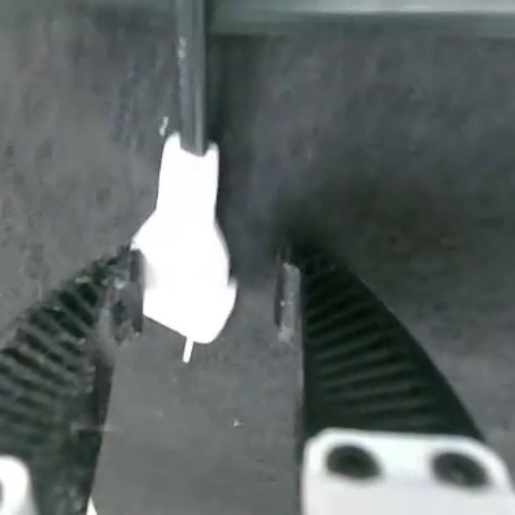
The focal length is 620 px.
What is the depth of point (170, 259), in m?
0.119
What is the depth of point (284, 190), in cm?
11.1
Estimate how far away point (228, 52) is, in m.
0.096
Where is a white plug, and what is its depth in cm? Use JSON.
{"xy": [190, 217], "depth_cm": 11.3}
